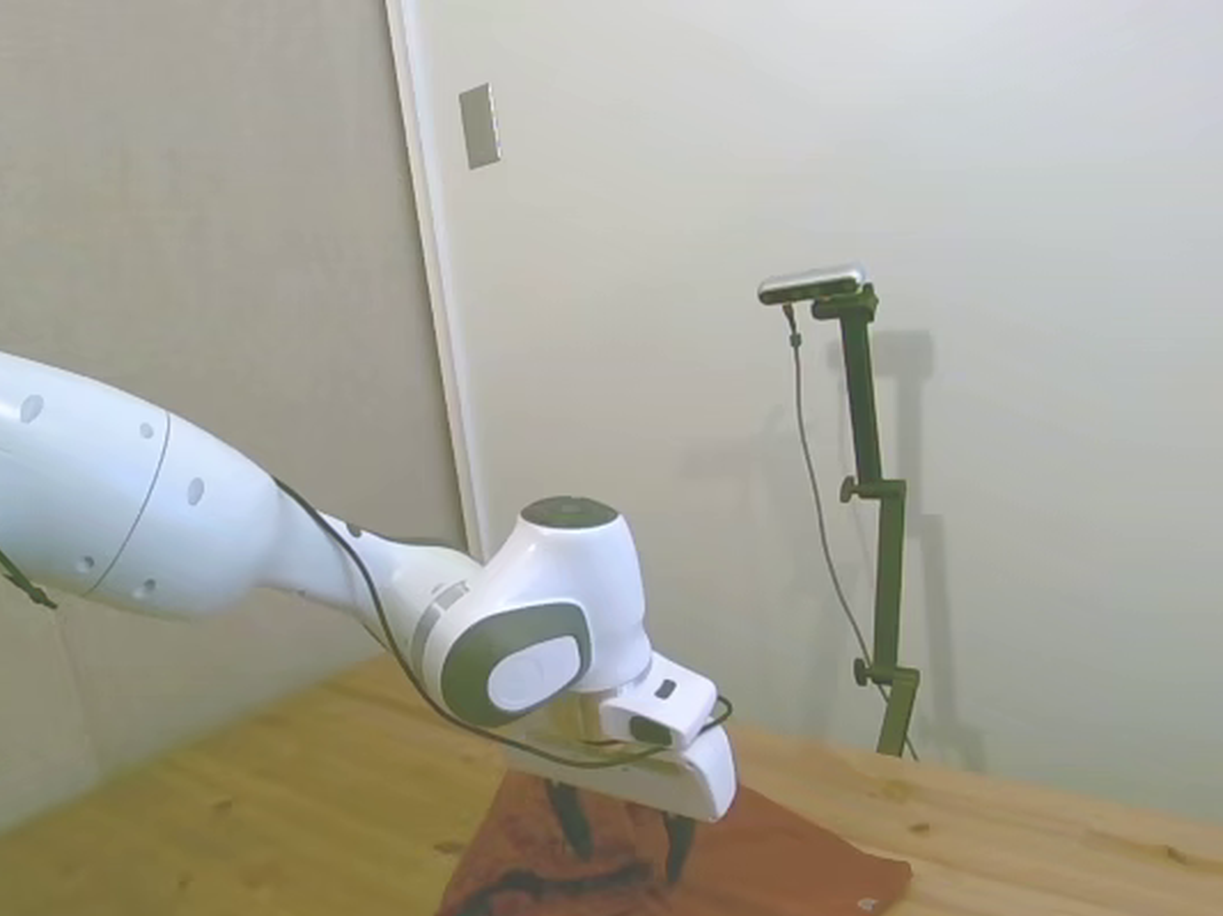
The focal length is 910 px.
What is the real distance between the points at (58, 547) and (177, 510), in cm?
5.7
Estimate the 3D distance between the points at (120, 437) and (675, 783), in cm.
46.1
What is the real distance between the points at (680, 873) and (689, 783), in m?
0.117
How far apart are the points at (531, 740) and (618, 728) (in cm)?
11.2
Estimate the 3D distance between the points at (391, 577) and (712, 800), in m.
0.289
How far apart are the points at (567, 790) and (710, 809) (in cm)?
13.7
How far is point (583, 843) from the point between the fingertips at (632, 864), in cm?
4.5
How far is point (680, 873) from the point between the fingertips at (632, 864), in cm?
5.1
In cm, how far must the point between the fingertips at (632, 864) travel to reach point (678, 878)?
5.2
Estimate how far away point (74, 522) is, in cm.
43.4
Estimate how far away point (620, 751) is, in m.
0.711
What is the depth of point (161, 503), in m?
0.449
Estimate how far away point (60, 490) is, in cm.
42.7
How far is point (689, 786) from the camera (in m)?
0.685
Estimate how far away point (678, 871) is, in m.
0.747
